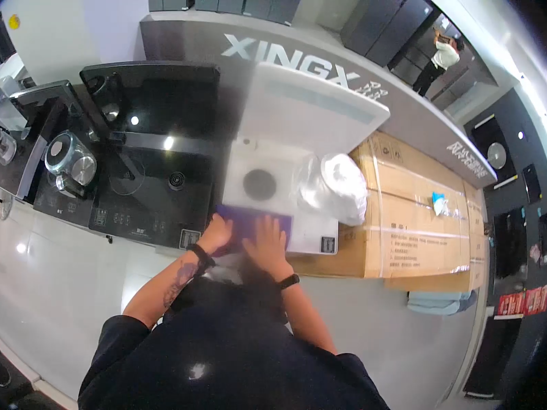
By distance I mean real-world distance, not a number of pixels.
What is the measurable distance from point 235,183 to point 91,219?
479 mm

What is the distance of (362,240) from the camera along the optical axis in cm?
67.7

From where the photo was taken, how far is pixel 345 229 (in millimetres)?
765

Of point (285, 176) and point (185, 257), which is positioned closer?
point (185, 257)

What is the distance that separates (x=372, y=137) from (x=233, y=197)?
0.63 metres

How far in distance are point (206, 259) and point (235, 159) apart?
312 mm

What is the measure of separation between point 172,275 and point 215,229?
180 millimetres

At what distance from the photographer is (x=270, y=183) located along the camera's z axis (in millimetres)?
647

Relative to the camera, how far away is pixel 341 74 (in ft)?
1.94

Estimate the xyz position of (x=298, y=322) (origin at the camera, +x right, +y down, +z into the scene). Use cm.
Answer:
(6.5, 28.0, 44.4)

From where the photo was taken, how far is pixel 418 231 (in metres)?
0.72

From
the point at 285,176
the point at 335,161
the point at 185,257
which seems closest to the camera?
the point at 185,257

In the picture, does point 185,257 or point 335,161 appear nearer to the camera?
point 185,257

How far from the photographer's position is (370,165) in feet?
2.44

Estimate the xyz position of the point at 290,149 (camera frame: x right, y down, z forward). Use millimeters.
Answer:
(56, -174, 644)

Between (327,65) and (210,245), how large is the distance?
2.157 feet

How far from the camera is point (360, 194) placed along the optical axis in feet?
1.55

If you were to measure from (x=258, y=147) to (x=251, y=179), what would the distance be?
10.0 centimetres

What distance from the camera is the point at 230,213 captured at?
1.946 feet

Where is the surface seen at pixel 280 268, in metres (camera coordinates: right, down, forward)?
(0.018, 0.155, 0.493)

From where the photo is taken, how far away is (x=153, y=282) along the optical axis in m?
0.34

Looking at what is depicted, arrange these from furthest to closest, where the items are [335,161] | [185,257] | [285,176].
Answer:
[285,176], [335,161], [185,257]
